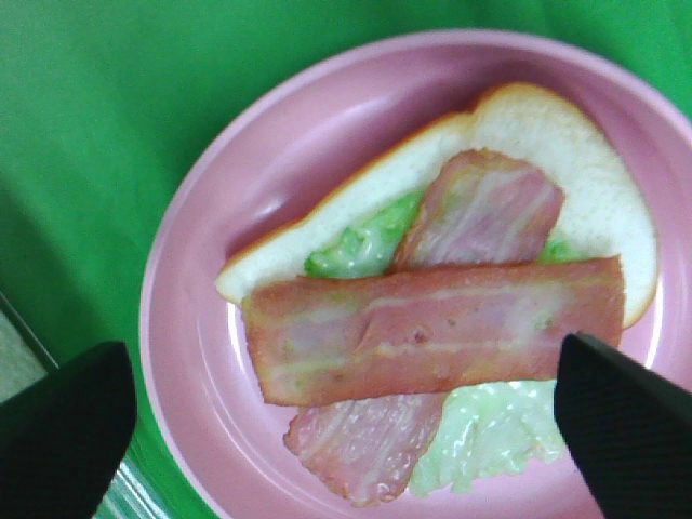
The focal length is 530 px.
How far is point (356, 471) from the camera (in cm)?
19.6
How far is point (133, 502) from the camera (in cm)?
23.6
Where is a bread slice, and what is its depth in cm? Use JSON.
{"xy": [524, 121], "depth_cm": 16.8}
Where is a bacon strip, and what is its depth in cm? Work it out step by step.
Position in the image: (434, 330)
Opposite edges: (249, 346), (622, 319)
Span in pixels = √((622 − 249)² + (346 − 319)²) = 374 px
True span ≈ 12.5 cm
Distance from the camera = focal length × true span / span in pixels = 530 × 12.5 / 374 = 17.7 cm
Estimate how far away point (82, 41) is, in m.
0.19
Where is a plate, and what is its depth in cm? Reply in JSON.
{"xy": [337, 114], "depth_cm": 17.7}
